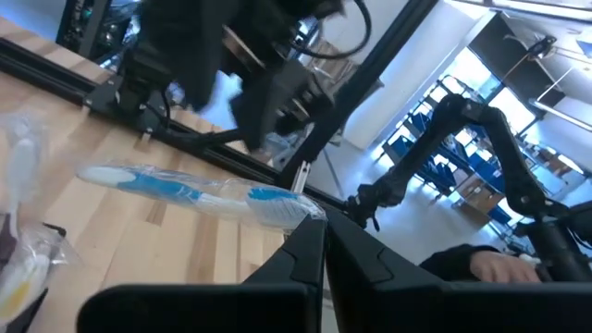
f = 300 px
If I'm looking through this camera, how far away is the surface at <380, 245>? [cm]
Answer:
7.5 cm
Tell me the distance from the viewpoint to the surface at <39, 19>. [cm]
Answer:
222.0 cm
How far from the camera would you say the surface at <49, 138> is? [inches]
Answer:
17.4 in
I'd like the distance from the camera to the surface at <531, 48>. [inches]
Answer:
161.5 in
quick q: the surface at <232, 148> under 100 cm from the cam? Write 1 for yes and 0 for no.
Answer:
1
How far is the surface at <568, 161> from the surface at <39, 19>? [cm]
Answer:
642.3 cm
